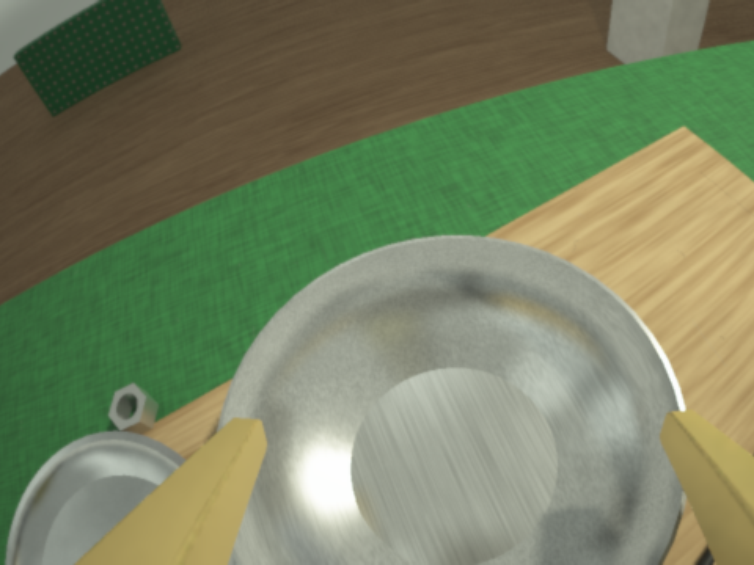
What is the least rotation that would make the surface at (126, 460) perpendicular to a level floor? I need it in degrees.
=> 63°
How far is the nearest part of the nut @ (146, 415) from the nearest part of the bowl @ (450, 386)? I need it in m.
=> 0.063 m
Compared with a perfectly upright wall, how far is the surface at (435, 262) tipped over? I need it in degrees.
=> 22°
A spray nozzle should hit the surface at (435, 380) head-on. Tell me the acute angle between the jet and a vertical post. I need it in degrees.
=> 0°
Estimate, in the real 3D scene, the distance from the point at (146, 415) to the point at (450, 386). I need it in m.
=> 0.128 m
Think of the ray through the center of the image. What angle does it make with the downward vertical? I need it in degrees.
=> 35°
